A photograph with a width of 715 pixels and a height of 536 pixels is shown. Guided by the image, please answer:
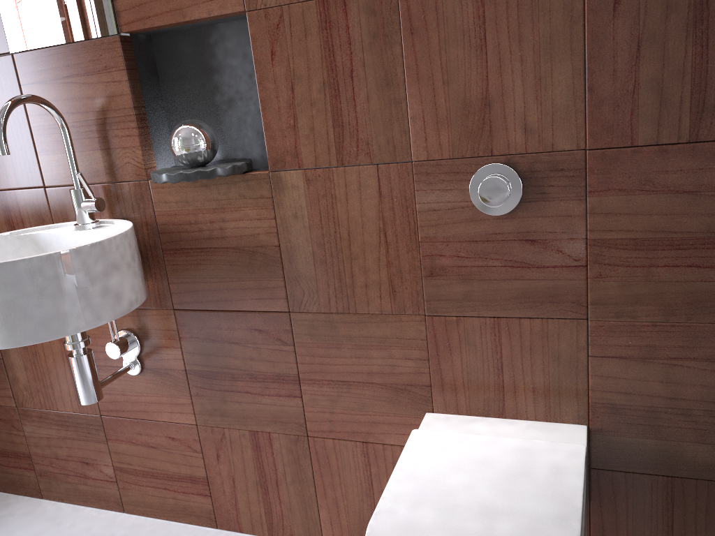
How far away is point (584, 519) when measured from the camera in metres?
0.97

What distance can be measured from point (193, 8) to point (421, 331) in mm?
815

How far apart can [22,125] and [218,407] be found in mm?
840

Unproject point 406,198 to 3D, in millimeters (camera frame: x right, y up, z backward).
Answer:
(97, 137, -1225)

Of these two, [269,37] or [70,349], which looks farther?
[70,349]

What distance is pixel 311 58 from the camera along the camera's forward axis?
3.97ft

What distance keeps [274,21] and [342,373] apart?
0.76 m

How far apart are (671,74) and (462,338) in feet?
1.98

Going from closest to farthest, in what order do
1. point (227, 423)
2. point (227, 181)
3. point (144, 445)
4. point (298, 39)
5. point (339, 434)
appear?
point (298, 39)
point (227, 181)
point (339, 434)
point (227, 423)
point (144, 445)

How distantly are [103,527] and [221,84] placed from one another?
4.14 feet

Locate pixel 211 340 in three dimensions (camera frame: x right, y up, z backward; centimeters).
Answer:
(-35, -17, -150)

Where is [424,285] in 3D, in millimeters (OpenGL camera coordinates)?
(136, -36, -1262)

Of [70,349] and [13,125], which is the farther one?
[13,125]

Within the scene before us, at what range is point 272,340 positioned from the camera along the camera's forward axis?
4.71 feet

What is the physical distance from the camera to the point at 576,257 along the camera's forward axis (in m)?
1.14

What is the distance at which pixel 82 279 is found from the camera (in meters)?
1.20

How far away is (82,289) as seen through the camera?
1.20m

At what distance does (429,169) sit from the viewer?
3.90ft

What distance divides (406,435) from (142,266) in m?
0.73

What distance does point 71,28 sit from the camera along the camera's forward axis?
137cm

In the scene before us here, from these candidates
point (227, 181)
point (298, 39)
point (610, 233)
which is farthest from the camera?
point (227, 181)

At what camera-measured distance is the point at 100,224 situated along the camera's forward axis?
147cm

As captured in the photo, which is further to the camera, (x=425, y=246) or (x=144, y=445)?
(x=144, y=445)
